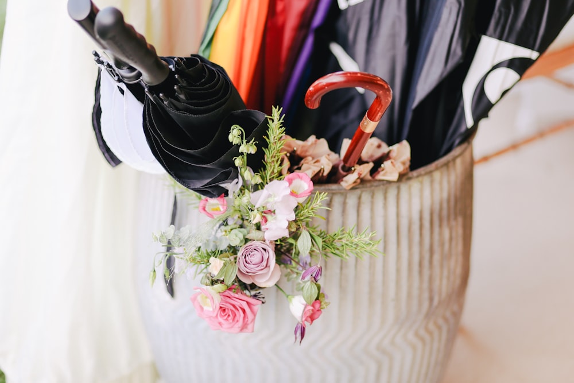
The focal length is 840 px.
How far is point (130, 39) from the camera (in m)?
0.916
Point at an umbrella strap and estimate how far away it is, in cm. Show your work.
Position in the image: (170, 258)
Edge pixels: (169, 294), (175, 194)
Apparent size = √((175 − 169)² + (294 − 194)²) = 100 px
True size ≈ 14.3 cm
Depth = focal length × true size / apparent size = 840 × 14.3 / 100 = 120.1 cm
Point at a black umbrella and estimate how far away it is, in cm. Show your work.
Position in the image: (184, 108)
Edge pixels: (105, 8), (237, 174)
Apparent size = √((237 − 105)² + (174 − 8)²) = 212 px
True size ≈ 26.4 cm
Depth = focal length × true size / apparent size = 840 × 26.4 / 212 = 104.6 cm
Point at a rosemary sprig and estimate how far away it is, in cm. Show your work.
Position in the image: (273, 147)
Edge pixels: (268, 182), (276, 107)
Apparent size = √((276 − 268)² + (182 − 107)²) = 75 px
True size ≈ 9.7 cm
Depth = focal length × true size / apparent size = 840 × 9.7 / 75 = 108.6 cm
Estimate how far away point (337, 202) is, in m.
1.132
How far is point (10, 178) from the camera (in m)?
1.314
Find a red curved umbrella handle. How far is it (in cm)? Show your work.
Position in the image: (370, 113)
Edge pixels: (340, 72), (368, 139)
Apparent size = √((368 − 340)² + (139 − 72)²) = 73 px
True size ≈ 9.3 cm
Depth = focal length × true size / apparent size = 840 × 9.3 / 73 = 107.0 cm
